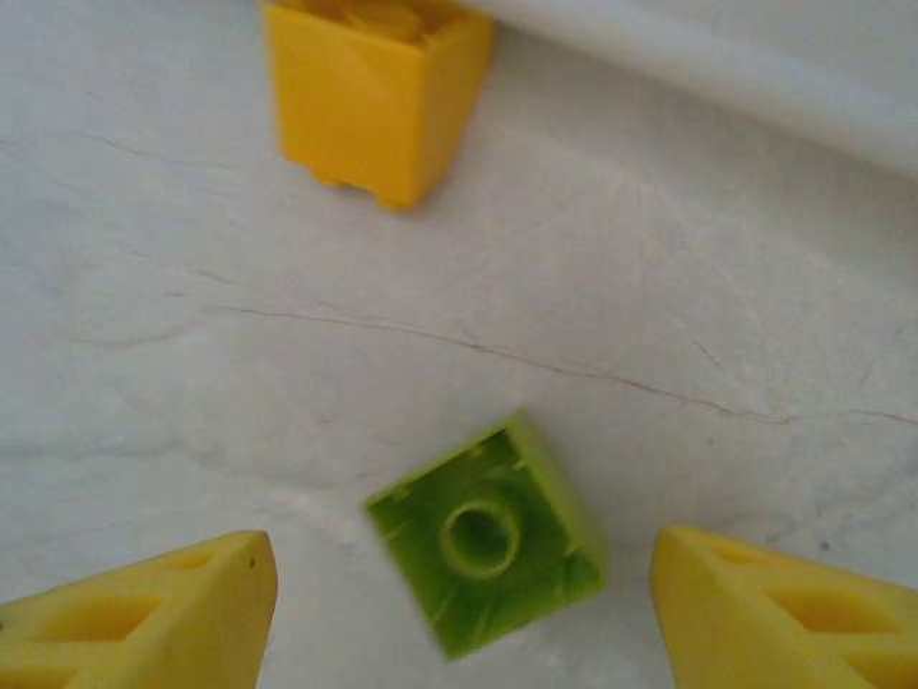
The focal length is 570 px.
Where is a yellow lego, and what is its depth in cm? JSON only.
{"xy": [376, 94], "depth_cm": 9.6}
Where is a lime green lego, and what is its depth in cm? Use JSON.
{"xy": [488, 534], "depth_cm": 10.4}
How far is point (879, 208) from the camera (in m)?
0.100
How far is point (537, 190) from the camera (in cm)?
11.5
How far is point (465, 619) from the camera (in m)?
0.101
